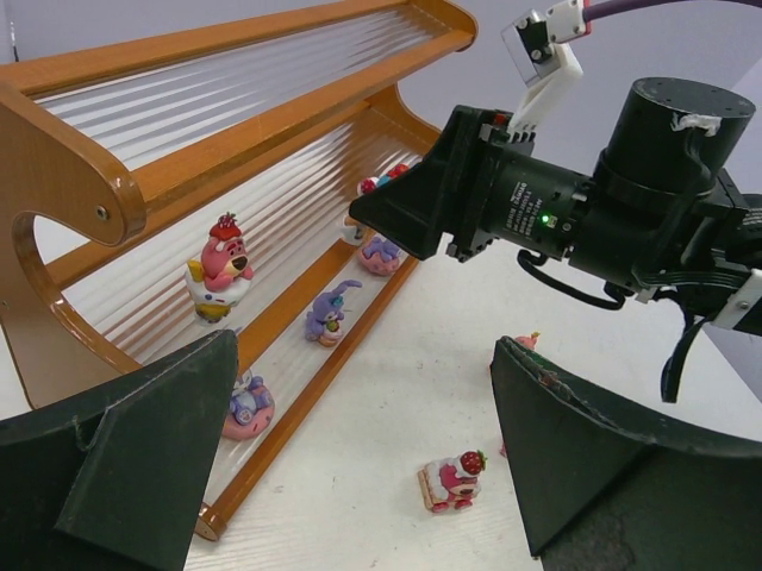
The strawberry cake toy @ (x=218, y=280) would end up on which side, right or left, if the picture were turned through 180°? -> right
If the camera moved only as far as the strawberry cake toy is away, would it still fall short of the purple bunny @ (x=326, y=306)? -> yes
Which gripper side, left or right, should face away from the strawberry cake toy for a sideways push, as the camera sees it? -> right
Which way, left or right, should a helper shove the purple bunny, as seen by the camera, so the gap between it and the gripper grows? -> left
